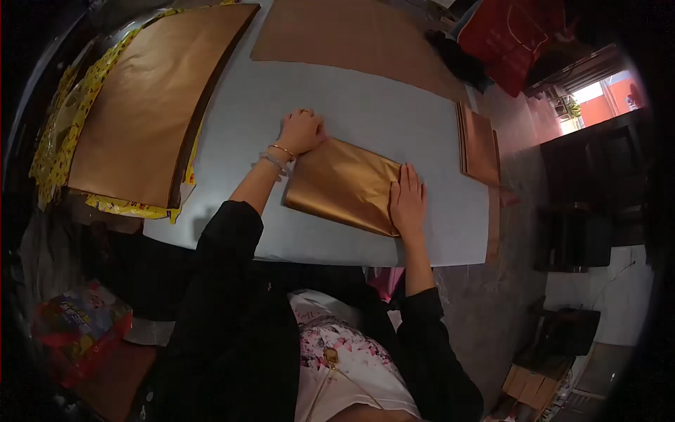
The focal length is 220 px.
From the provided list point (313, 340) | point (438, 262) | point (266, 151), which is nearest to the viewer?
point (313, 340)

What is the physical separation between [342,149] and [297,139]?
109mm

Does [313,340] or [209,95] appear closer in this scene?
[313,340]

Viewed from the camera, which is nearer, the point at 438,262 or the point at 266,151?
the point at 266,151

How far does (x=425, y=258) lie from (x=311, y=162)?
0.311m

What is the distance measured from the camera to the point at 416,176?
18.21 inches

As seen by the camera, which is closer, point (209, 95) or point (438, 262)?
point (209, 95)

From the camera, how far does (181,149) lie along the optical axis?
35.2cm

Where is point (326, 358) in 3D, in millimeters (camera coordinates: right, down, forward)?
(-5, 184, 233)

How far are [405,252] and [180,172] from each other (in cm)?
50.2

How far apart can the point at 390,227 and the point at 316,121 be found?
10.65 inches

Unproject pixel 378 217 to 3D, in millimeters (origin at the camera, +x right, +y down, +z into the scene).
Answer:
(99, 5, 447)

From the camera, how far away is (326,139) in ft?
1.416

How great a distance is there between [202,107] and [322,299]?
52.7cm

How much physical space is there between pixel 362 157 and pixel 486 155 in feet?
1.379

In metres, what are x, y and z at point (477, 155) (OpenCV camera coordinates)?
(0.433, -0.174, 0.511)

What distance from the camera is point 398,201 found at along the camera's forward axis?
1.470ft

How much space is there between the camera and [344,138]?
1.456ft

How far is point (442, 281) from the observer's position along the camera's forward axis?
3.436 ft

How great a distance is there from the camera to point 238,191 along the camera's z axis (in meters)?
0.315

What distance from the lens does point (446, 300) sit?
3.352 ft

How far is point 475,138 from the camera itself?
517mm

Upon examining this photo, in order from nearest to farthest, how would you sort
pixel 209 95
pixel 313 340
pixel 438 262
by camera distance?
pixel 313 340
pixel 209 95
pixel 438 262
